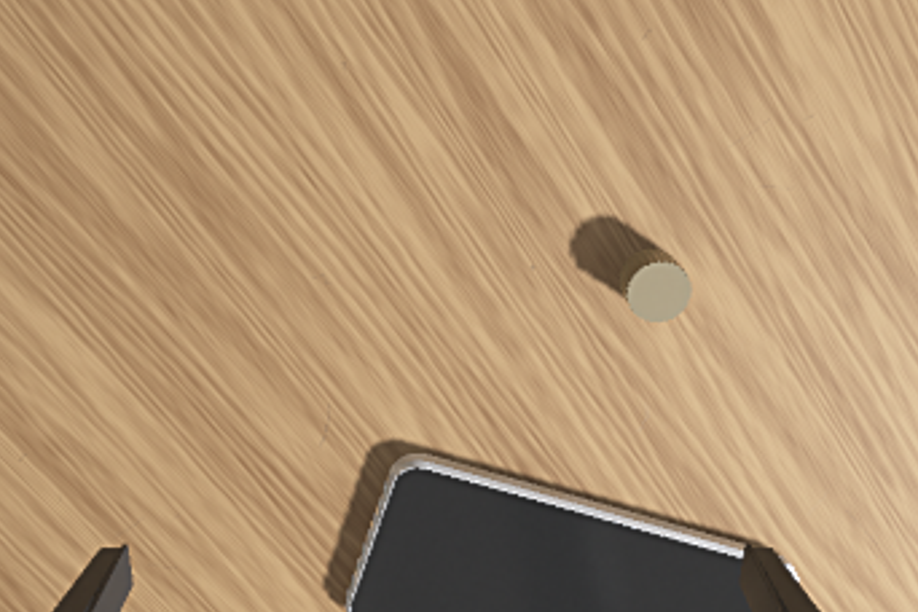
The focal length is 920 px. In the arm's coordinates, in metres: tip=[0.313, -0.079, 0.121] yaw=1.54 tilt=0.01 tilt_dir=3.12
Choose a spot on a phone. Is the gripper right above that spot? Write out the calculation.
Phone: pixel (556, 586)
Going straight down, the gripper lands at: (435, 278)
Offset right in the image ≈ 0.044 m
Offset up in the image ≈ -0.116 m
Image right, in the arm's axes = (cos(yaw), sin(yaw)) = (cos(1.54), sin(1.54)) = (0.031, 1.000)
Image up, in the arm's axes = (-sin(yaw), cos(yaw)) = (-1.000, 0.031)
Move = offset right * image right + offset up * image up = 0.044 * (0.031, 1.000) + (-0.116) * (-1.000, 0.031) = (0.117, 0.040) m
Goal = tip + move = (0.313, -0.079) + (0.117, 0.040) = (0.430, -0.039) m
Distance to move = sqrt(0.117^2 + 0.040^2) = 0.124 m
Lined up (within 0.02 m)? 0.124 >= 0.02, so no
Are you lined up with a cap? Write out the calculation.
Cap: pixel (653, 285)
Going straight down, the gripper lands at: (435, 278)
Offset right in the image ≈ 0.067 m
Offset up in the image ≈ 0.002 m
Image right, in the arm's axes = (cos(yaw), sin(yaw)) = (cos(1.54), sin(1.54)) = (0.031, 1.000)
Image up, in the arm's axes = (-sin(yaw), cos(yaw)) = (-1.000, 0.031)
Move = offset right * image right + offset up * image up = 0.067 * (0.031, 1.000) + 0.002 * (-1.000, 0.031) = (0.000, 0.067) m
Goal = tip + move = (0.313, -0.079) + (0.000, 0.067) = (0.313, -0.012) m
Distance to move = sqrt(0.000^2 + 0.067^2) = 0.067 m
Lined up (within 0.02 m)? 0.067 >= 0.02, so no
